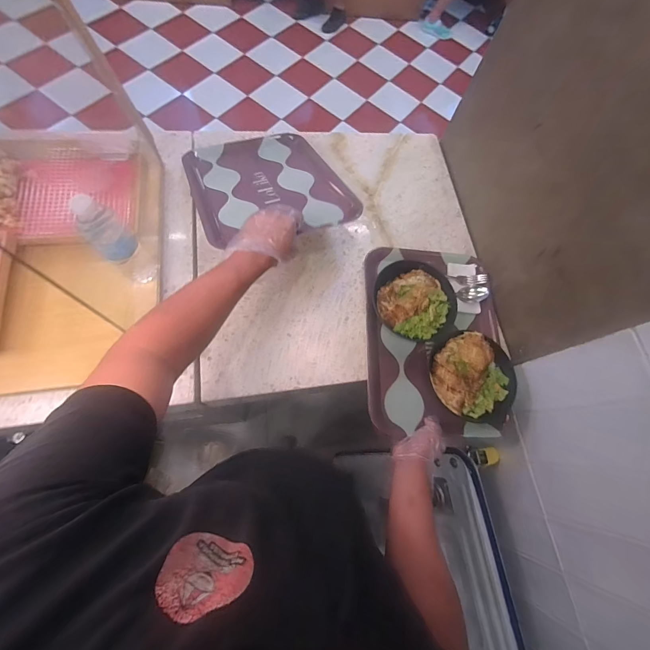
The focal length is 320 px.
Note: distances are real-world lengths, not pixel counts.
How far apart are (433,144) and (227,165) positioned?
1.954 feet

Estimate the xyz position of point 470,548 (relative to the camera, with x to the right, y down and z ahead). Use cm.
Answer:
(33.1, 50.7, 71.5)

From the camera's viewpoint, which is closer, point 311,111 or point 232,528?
point 232,528

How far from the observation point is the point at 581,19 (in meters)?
0.517

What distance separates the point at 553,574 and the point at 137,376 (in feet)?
2.862

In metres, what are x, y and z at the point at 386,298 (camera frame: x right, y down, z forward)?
(0.130, -0.055, 0.673)

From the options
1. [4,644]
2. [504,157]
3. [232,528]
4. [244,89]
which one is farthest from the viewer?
[244,89]

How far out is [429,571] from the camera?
0.449m

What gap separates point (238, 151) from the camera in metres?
0.835

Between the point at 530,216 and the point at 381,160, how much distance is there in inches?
16.76

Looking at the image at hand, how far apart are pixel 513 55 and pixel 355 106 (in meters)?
1.996

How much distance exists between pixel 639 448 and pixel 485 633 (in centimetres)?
54.0

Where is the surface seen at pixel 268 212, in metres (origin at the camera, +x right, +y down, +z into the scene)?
(-0.097, -0.193, 0.551)

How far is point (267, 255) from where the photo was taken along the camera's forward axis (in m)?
0.530

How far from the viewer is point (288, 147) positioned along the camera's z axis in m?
0.839

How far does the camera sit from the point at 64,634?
160 mm

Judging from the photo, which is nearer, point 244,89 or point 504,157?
point 504,157

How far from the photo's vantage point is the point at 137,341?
378 millimetres

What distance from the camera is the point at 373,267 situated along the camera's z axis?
75.8 cm

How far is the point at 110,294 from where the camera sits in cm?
66.3

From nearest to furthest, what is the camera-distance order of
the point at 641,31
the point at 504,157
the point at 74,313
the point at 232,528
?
the point at 232,528
the point at 641,31
the point at 74,313
the point at 504,157

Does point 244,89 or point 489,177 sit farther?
point 244,89

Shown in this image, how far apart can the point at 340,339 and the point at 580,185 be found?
51.2 centimetres
